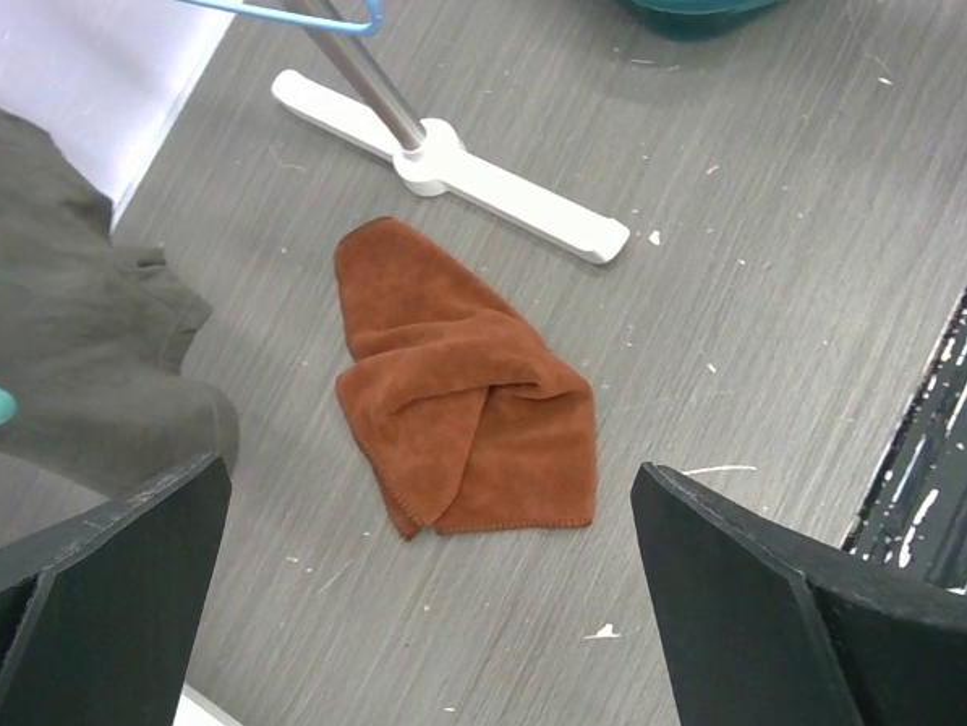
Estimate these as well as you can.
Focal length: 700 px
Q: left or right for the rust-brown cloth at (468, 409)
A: Right
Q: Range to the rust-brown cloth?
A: About 489 mm
